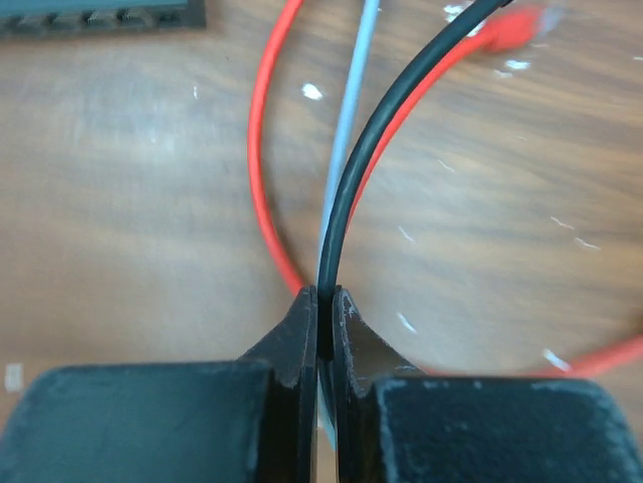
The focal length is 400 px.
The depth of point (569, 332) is 20 cm.
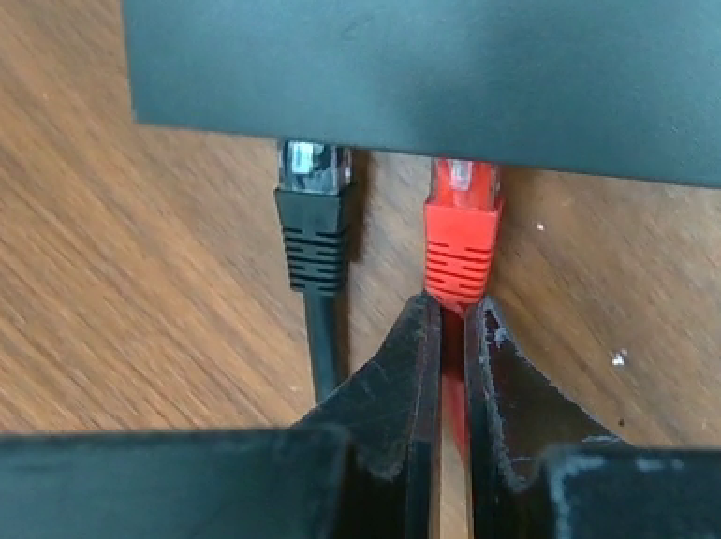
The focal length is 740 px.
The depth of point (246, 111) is 12 cm.
